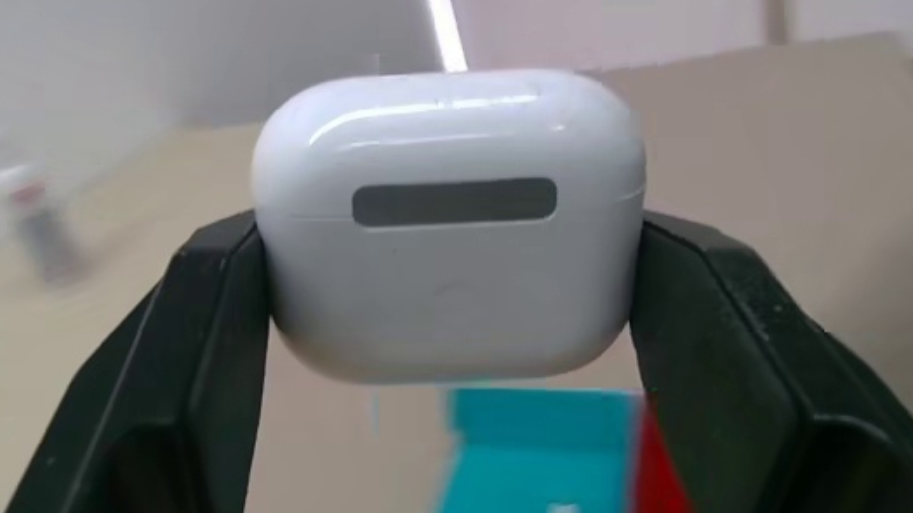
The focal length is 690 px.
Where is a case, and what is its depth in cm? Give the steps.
Position in the image: (451, 223)
Endpoints: (261, 233), (640, 219)
Size in the image = sqrt((640 - 261)**2 + (233 - 219)**2) = 379 px
Physical size ~ 4.8 cm
Depth = focal length * physical size / size in the image = 690 * 4.8 / 379 = 8.7 cm
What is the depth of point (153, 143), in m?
0.831
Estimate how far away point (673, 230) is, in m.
0.085
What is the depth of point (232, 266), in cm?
8.0
